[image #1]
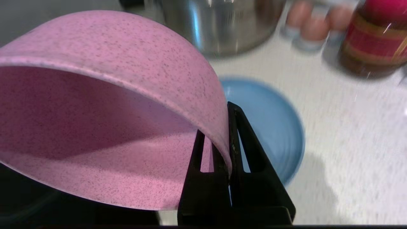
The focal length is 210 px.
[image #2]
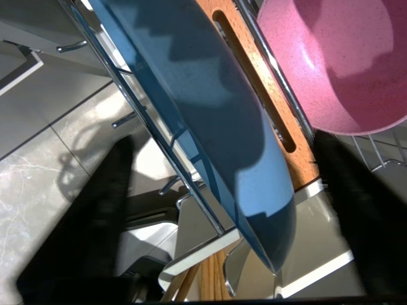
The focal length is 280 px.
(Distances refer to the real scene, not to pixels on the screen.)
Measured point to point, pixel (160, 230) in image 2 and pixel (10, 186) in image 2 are 55.1 centimetres apart.
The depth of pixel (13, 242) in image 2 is 84.7 centimetres.
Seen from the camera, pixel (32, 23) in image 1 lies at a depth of 46.1 centimetres.
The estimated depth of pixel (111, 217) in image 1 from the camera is 25.8 centimetres.
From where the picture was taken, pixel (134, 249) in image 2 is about 58.0 centimetres away.
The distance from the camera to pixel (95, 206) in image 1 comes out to 27.4 centimetres.
